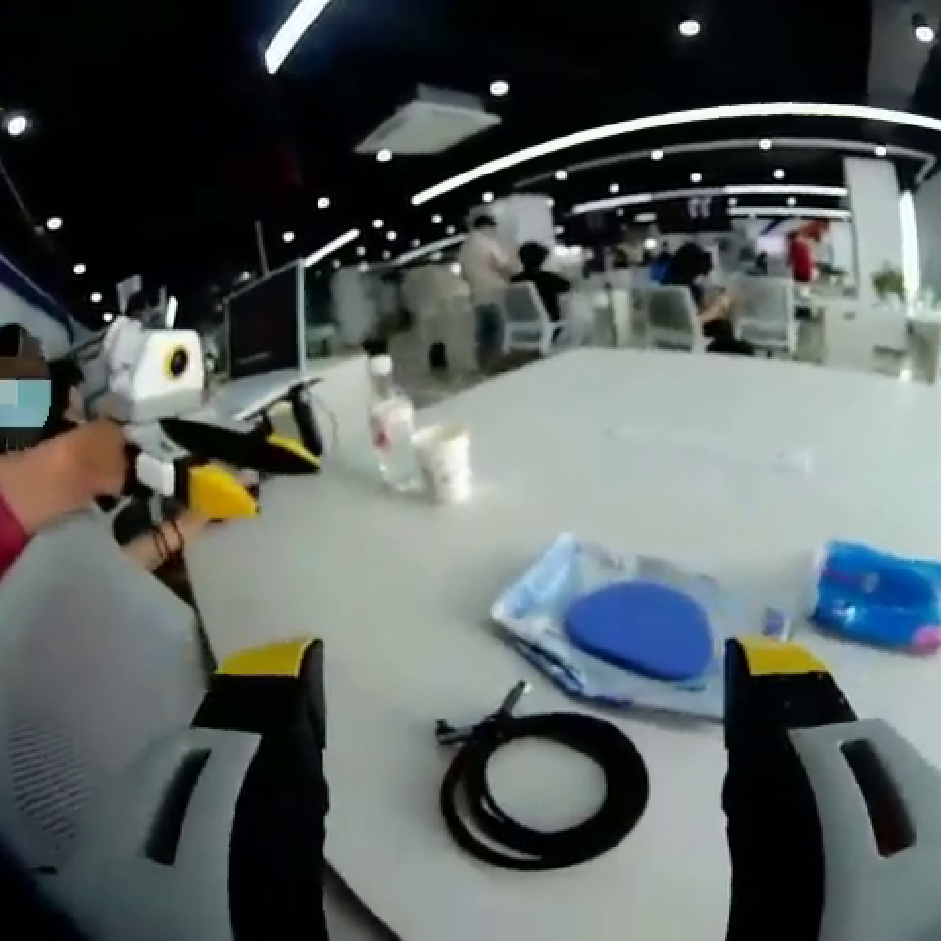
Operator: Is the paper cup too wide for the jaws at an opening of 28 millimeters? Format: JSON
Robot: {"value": true}
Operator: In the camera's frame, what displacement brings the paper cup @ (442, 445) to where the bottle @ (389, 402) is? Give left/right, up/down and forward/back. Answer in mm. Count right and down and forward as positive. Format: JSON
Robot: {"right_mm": -77, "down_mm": -57, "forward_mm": 41}
